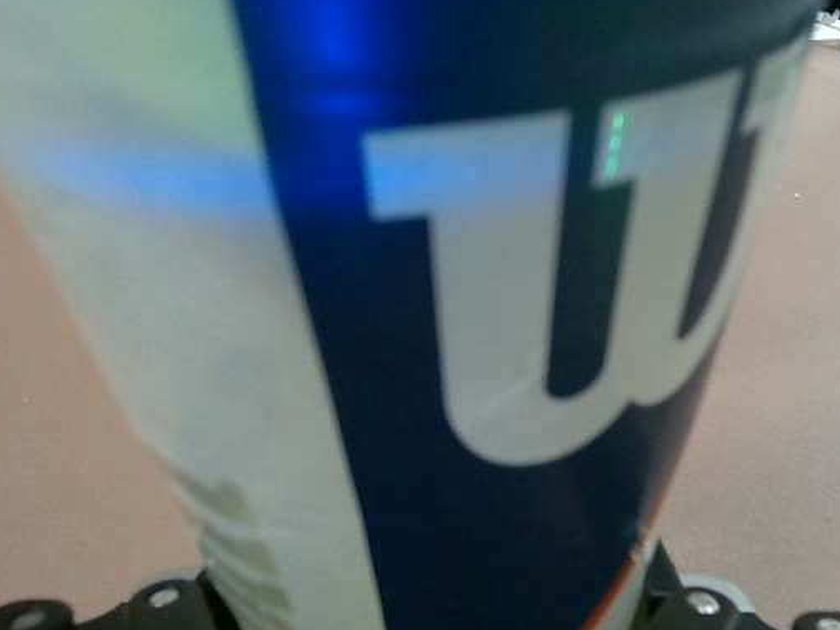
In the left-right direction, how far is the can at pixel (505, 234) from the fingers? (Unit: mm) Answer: 12 mm right
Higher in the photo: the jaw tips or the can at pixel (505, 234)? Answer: the can at pixel (505, 234)
